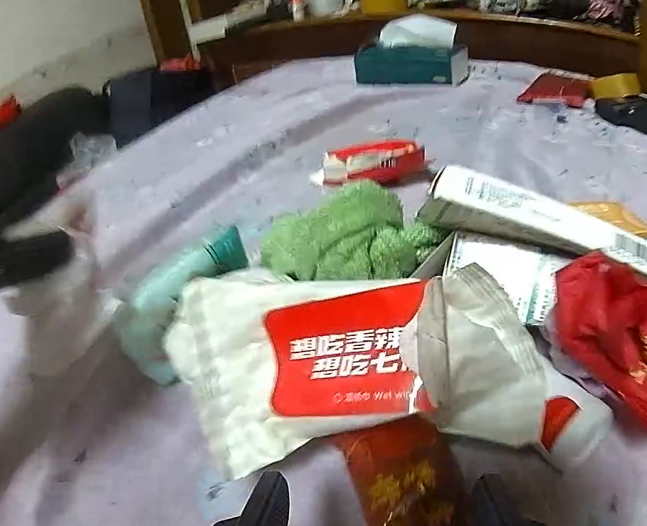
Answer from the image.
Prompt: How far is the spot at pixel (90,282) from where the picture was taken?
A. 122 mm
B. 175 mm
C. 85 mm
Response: B.

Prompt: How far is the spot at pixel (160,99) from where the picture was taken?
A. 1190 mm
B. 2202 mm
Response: A.

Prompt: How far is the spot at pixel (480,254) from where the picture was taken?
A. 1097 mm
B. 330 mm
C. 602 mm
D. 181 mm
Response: D.

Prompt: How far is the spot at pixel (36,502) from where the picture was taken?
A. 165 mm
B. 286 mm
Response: A.

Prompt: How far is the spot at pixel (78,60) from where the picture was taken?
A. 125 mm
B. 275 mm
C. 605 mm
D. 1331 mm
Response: D.

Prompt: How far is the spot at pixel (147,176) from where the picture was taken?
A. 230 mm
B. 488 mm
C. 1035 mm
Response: B.

